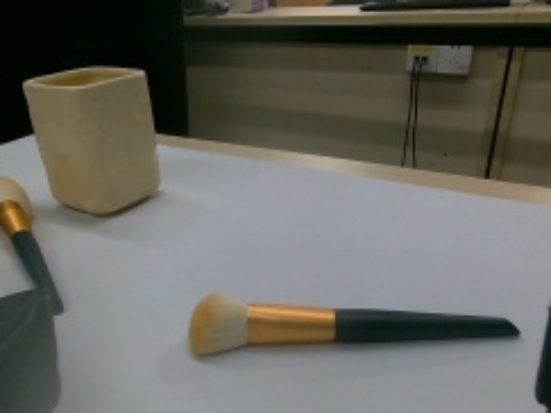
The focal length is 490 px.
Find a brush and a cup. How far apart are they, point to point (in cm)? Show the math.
Brush: at (232, 323), depth ≈ 25.2 cm
Cup: at (89, 103), depth ≈ 37.3 cm
Offset across the image ≈ 19.1 cm
Depth offset = 37.3 - 25.2 = 12.1 cm
Total distance = sqrt(offset across the image^2 + depth offset^2) = sqrt(19.1^2 + 12.1^2) = 22.6 cm
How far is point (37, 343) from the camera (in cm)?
7.8
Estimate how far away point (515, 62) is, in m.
1.27
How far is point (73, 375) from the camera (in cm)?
25.0
